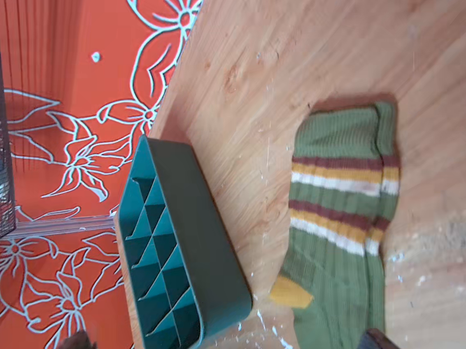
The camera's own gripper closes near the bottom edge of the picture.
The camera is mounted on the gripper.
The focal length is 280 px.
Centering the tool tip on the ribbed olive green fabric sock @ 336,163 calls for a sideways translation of 10.3 cm right.
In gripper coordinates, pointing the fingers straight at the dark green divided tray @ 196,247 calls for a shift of 3.6 cm left and 14.2 cm down.
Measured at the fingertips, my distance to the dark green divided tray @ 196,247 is 27.0 cm.
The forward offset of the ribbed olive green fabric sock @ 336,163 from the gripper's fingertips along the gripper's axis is 17.2 cm.
